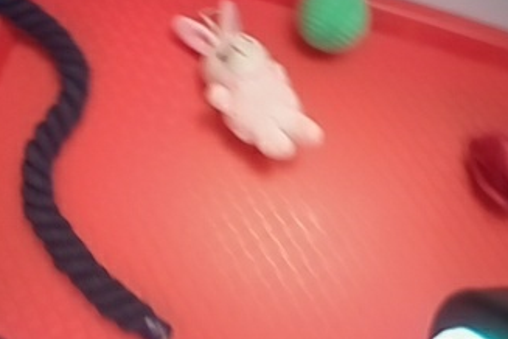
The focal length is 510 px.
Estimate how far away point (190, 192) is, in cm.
27.3
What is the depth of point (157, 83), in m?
0.29
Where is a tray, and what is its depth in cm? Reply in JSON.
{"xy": [302, 274], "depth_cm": 26.8}
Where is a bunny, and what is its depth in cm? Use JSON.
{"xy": [250, 90], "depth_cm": 26.5}
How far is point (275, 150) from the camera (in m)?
0.26
